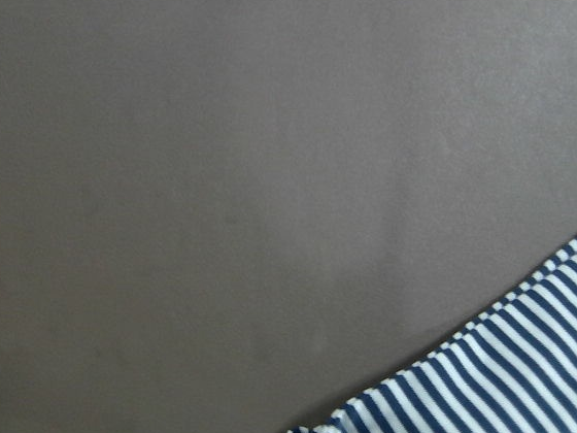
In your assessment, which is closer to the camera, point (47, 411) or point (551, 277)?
point (47, 411)

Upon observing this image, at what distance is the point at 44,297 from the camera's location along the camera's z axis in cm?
15.2

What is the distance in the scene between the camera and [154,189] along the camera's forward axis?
15.8 cm

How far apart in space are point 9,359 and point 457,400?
0.480 feet

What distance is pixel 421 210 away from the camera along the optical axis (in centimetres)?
16.9

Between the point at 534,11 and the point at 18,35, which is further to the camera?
the point at 534,11

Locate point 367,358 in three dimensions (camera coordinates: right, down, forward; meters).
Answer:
(0.027, 0.048, 0.164)

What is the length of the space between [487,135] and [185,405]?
140 mm

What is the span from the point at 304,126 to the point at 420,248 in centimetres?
5.9

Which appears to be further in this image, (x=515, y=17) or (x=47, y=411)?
(x=515, y=17)

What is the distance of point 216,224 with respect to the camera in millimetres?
160

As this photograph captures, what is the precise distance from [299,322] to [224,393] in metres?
0.034

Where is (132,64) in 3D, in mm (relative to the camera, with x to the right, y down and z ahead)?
(-52, -51, 159)

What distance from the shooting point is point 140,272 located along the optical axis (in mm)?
156

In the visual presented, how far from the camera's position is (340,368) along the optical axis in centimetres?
16.3

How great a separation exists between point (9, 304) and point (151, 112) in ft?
0.250

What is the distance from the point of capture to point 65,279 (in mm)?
153

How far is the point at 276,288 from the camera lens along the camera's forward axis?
161mm

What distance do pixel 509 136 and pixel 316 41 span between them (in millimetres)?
77

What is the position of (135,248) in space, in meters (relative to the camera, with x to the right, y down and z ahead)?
(-0.050, 0.011, 0.156)

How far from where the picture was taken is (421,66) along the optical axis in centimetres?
17.1
